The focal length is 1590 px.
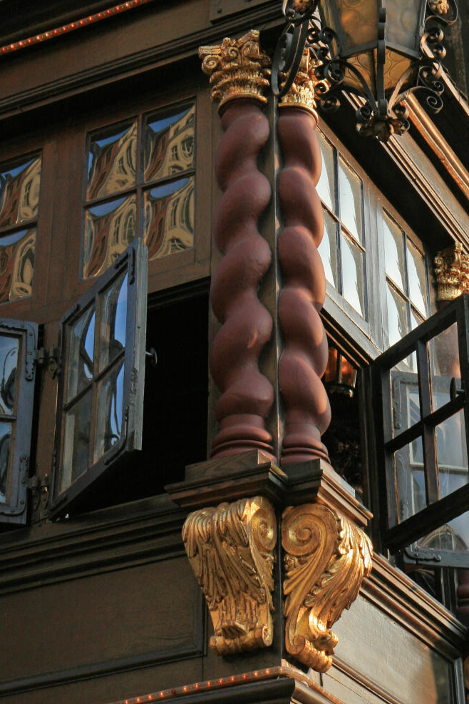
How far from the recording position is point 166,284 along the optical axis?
347 inches

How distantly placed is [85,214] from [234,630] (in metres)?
3.15

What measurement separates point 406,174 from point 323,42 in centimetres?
273

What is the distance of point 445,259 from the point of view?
11.0m

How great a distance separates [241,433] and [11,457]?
1.56 m

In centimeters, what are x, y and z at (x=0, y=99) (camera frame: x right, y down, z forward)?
(-145, -156, 989)

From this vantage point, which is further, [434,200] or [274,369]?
[434,200]

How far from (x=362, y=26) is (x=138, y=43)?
99.5 inches

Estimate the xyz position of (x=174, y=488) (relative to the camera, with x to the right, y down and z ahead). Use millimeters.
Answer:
(-285, 649, 7578)

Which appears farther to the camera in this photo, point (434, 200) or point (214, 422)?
point (434, 200)

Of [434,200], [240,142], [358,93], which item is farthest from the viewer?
[434,200]

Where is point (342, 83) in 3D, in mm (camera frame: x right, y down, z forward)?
(509, -1263, 7495)

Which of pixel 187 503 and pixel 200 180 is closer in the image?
pixel 187 503

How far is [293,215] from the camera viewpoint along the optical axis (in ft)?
27.9

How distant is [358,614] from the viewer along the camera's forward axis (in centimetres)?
828

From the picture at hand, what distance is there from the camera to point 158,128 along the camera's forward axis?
9.46 m

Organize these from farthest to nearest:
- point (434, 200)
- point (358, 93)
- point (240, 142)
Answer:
point (434, 200), point (240, 142), point (358, 93)

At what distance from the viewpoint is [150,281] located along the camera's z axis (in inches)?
350

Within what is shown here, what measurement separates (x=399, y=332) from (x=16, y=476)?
2.82 metres

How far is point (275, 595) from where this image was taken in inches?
290

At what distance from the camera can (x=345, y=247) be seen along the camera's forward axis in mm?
9583

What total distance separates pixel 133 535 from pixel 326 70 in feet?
8.22

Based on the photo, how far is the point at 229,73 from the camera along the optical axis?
894cm
